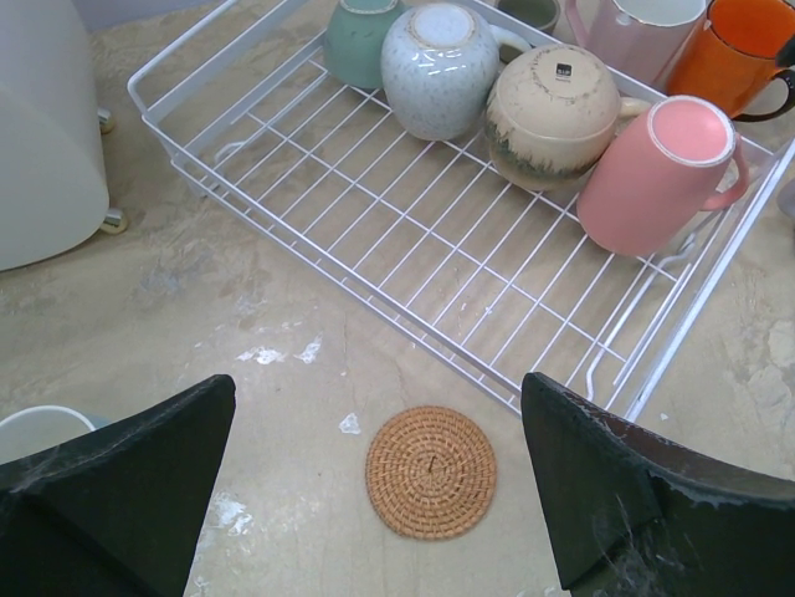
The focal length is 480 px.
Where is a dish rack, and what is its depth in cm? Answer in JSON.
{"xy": [485, 268], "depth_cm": 43.5}
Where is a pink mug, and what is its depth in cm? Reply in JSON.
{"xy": [658, 174], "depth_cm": 31.2}
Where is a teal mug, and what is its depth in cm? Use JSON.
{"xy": [360, 24], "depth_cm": 41.3}
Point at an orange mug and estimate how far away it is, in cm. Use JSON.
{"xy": [727, 62], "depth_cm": 43.5}
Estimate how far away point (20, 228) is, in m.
0.380
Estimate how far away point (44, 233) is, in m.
0.394
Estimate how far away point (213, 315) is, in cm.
42.0
